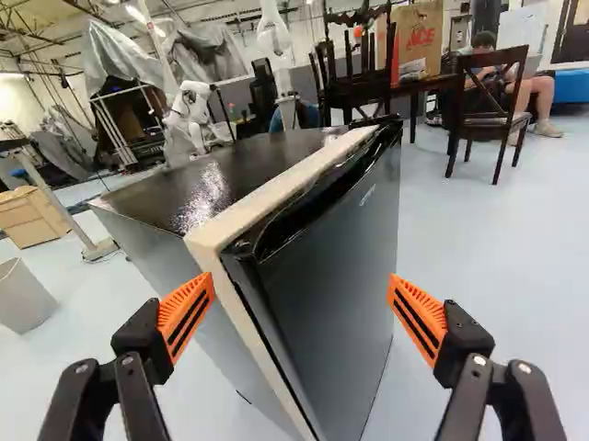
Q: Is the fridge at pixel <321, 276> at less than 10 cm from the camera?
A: No
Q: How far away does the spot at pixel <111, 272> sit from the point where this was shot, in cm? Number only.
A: 168.0
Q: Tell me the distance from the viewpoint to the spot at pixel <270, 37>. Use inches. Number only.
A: 57.0
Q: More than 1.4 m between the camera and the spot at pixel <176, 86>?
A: Yes
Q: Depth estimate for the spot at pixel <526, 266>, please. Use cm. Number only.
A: 102.1
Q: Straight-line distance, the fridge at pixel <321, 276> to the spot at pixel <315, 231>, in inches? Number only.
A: 2.4
